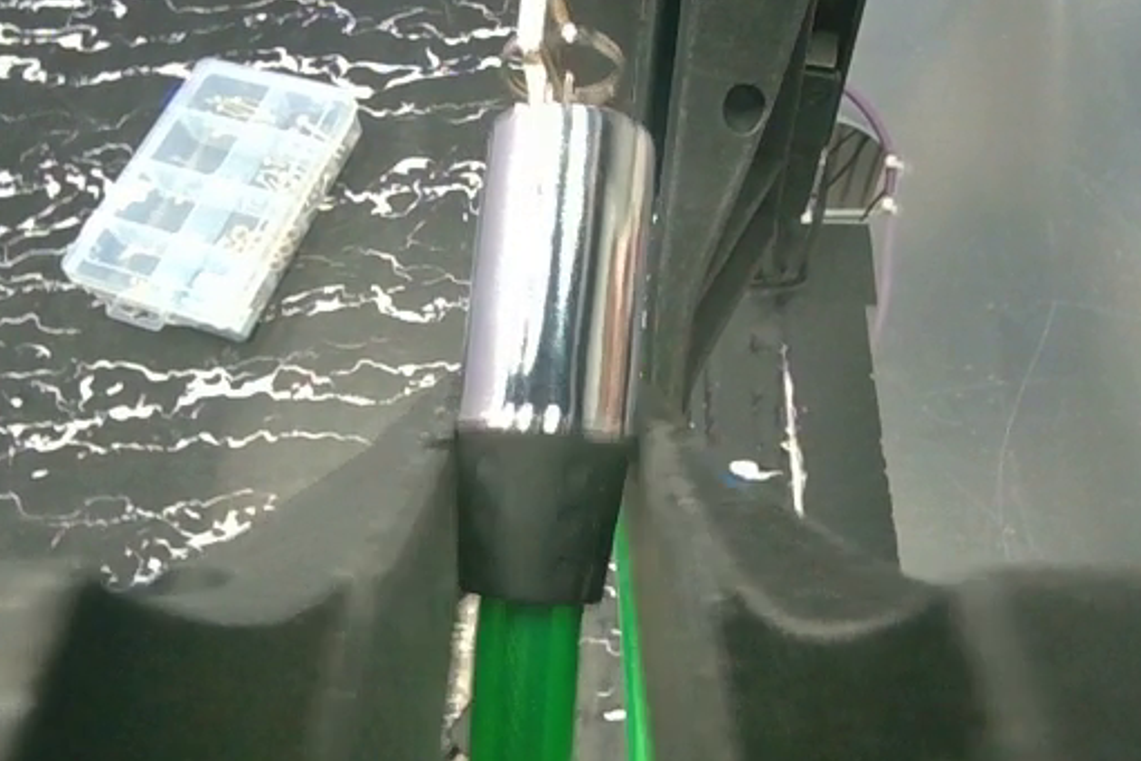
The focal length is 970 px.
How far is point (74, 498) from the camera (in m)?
0.61
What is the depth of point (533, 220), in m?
0.11
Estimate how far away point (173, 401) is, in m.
0.64
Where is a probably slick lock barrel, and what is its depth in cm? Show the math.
Pixel: (544, 417)
Edges: (530, 603), (572, 106)
Size in pixels = √((572 − 530)² + (603 − 106)²) = 499 px
Actual size ≈ 5.5 cm
Depth = focal length × actual size ÷ size in pixels = 970 × 5.5 ÷ 499 = 10.7 cm
